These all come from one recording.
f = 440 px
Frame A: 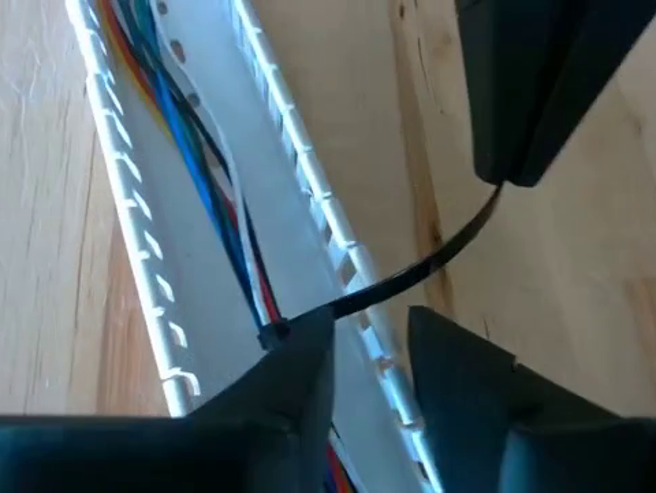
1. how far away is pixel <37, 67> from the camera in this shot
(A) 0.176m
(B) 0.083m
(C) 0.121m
(A) 0.176m
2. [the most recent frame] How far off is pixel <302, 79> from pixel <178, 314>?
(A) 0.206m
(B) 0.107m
(B) 0.107m
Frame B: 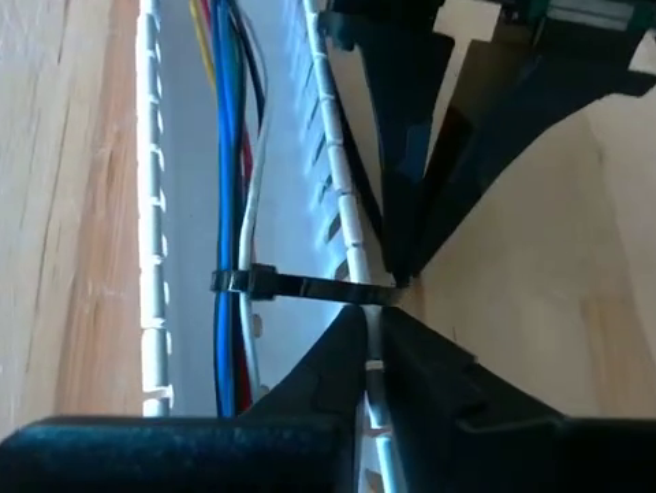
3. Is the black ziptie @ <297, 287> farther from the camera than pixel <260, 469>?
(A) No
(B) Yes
(B) Yes
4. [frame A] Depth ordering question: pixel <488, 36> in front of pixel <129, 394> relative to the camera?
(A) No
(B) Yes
(B) Yes
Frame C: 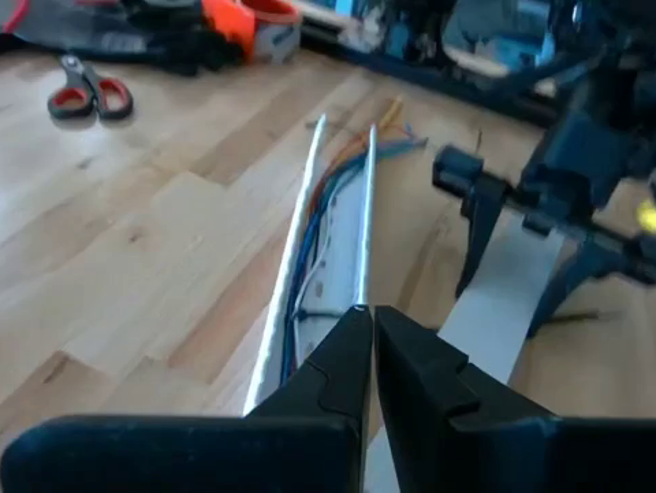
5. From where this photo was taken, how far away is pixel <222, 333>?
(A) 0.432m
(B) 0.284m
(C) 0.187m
(B) 0.284m
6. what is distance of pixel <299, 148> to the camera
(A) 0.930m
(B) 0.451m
(B) 0.451m
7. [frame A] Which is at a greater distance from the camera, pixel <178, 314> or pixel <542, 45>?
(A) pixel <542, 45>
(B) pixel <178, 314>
(B) pixel <178, 314>
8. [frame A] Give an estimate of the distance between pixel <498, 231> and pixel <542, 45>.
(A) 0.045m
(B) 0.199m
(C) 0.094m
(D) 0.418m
(C) 0.094m
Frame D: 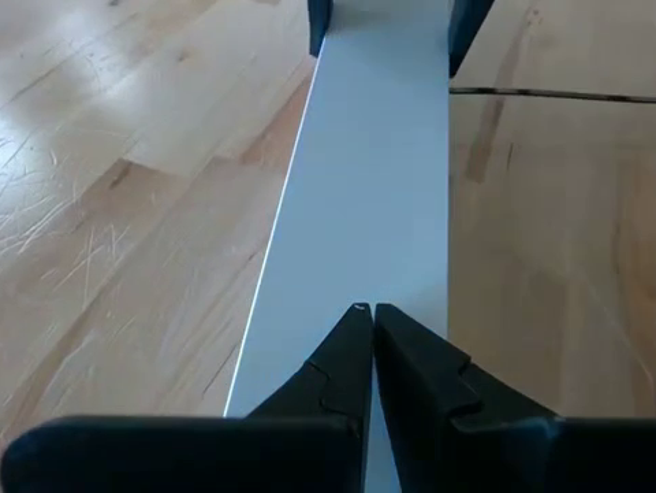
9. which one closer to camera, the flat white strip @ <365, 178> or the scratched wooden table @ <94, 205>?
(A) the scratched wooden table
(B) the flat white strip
(B) the flat white strip
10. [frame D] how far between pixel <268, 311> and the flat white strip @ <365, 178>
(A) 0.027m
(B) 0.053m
(B) 0.053m
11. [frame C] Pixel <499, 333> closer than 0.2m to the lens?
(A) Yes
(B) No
(B) No
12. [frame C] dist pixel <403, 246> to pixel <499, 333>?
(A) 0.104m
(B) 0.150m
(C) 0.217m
(A) 0.104m
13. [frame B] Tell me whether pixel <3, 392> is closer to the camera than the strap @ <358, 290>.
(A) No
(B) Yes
(A) No
